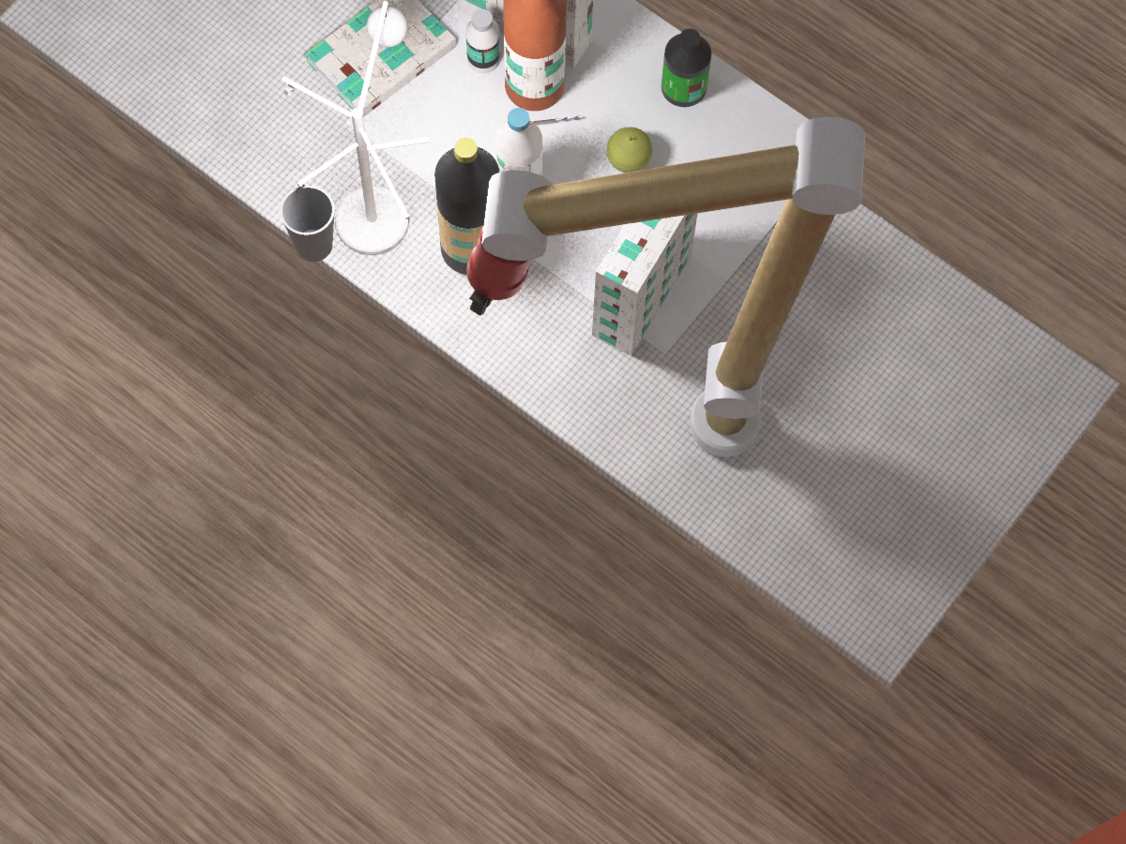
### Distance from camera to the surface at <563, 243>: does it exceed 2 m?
yes

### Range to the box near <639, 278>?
3.21 m

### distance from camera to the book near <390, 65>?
3.54 m

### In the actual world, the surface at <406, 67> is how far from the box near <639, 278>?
0.57 m

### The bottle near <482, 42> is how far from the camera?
3.49 m

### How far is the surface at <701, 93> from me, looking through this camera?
3.53 m

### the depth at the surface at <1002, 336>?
3.43 m

